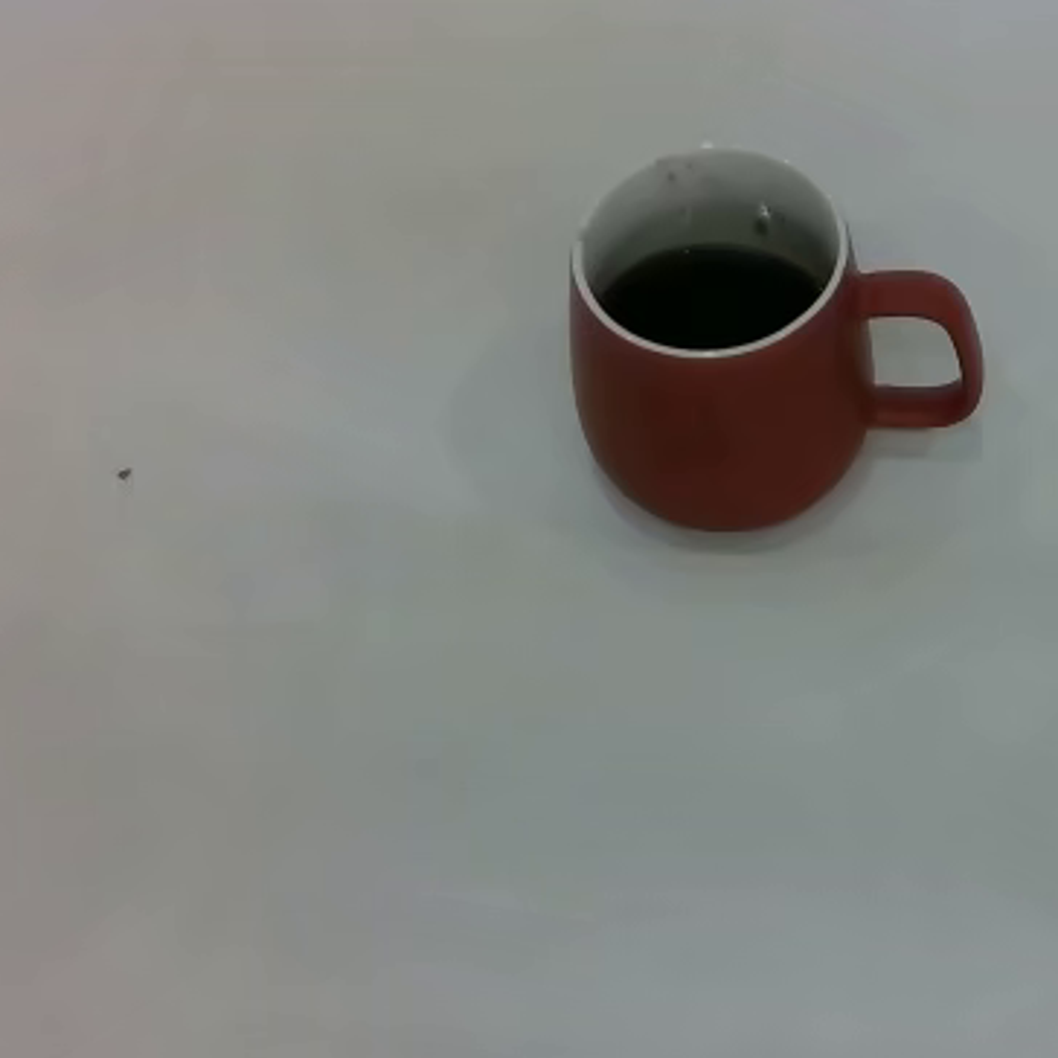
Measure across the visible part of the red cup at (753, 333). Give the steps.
Real size: about 11.2 cm
Edges: (656, 164), (839, 482)
Size in the image = sqrt((839 - 656)^2 + (482 - 164)^2) = 367 px
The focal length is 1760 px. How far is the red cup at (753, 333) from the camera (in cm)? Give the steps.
Distance = focal length * real size / size in the image = 1760 * 11.2 / 367 = 53.7 cm
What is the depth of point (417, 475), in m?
0.584
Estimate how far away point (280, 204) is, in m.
0.646
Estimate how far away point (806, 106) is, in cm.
66.7
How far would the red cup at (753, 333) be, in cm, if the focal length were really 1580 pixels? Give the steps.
Distance = focal length * real size / size in the image = 1580 * 11.2 / 367 = 48.2 cm
